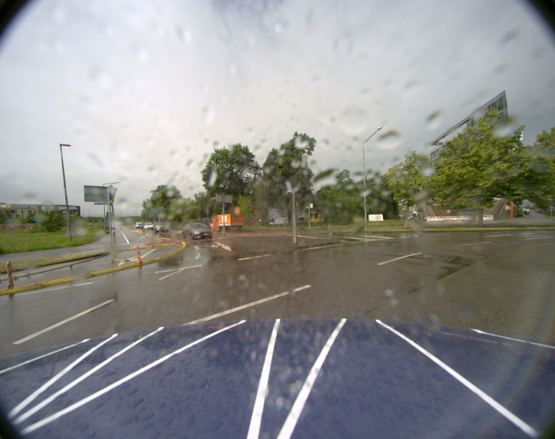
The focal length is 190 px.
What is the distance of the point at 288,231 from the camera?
26.6 meters

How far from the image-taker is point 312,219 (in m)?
36.5

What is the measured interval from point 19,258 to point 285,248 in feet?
50.5

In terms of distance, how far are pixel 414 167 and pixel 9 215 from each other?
121 meters

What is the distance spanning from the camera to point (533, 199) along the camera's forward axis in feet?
64.6

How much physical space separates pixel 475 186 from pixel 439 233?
10578 millimetres

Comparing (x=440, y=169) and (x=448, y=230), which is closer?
(x=448, y=230)

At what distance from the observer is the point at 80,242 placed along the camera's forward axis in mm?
16681

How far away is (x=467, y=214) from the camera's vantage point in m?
43.1

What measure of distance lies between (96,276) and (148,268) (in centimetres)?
176

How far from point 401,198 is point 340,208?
46.3 feet

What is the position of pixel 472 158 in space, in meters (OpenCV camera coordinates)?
(20.83, -6.79, 20.96)

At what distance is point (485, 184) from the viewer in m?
19.5

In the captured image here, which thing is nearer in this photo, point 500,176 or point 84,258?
point 84,258

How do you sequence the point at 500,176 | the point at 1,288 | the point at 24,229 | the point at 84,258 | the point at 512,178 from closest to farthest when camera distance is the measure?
the point at 1,288, the point at 84,258, the point at 512,178, the point at 500,176, the point at 24,229

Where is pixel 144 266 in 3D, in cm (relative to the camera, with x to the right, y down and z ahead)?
(-541, 179, 787)

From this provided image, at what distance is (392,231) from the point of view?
72.7 feet

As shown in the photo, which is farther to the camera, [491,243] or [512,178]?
[512,178]

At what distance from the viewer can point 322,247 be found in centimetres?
1085

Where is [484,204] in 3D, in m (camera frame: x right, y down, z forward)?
(22.02, -1.87, 20.80)

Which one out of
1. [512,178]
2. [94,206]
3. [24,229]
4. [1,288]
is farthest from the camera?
[24,229]

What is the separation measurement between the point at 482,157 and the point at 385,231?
39.5ft

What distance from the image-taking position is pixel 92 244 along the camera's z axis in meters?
16.9
